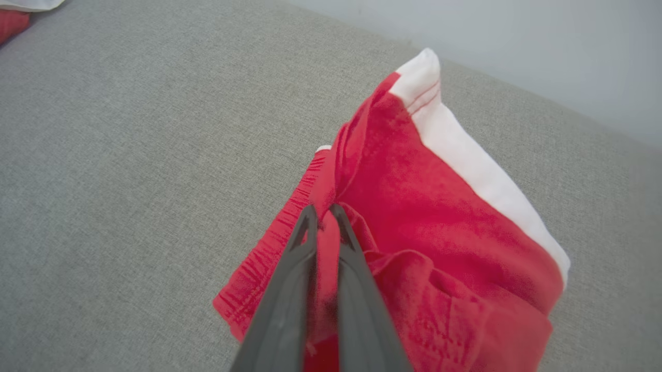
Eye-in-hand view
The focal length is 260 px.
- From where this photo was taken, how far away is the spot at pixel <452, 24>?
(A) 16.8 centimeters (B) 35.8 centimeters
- B
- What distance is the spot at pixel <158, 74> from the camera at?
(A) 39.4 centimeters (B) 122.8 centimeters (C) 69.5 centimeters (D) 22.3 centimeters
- D
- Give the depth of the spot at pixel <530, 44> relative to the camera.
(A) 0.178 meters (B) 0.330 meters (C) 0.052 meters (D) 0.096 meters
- B
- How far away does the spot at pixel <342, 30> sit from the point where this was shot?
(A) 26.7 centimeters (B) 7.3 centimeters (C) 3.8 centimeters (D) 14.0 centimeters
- A
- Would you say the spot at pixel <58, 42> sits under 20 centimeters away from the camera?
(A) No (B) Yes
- A
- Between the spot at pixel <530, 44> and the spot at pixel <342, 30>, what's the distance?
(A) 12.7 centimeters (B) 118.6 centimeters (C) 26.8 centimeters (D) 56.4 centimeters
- C
